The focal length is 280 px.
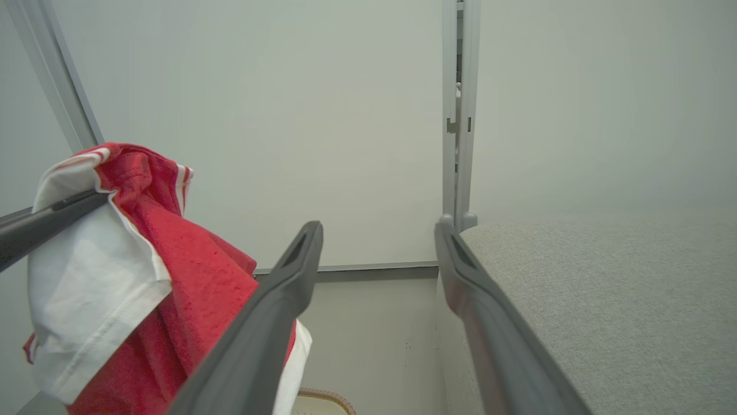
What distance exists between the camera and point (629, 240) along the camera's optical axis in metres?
0.381

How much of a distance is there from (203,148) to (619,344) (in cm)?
90.7

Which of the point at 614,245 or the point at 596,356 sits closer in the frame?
the point at 596,356

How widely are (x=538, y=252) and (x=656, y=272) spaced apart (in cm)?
12.6

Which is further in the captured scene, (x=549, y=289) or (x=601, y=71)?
(x=601, y=71)

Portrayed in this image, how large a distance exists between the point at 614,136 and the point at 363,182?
639mm

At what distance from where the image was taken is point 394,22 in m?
0.628

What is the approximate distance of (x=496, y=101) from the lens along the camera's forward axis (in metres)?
0.676

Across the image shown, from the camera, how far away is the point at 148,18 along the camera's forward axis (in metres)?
0.649

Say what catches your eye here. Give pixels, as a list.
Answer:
- jersey [173,276]

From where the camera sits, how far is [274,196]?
0.816m

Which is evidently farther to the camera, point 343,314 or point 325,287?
point 325,287

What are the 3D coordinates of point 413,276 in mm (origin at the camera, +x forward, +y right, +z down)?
(917, 150, 227)

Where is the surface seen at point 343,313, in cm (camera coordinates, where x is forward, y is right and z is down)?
(80.5, -6.9, 30.6)

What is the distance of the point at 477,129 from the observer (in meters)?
0.706

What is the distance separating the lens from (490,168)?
2.427 ft

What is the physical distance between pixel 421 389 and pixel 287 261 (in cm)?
63.1

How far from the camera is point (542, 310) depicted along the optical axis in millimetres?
311
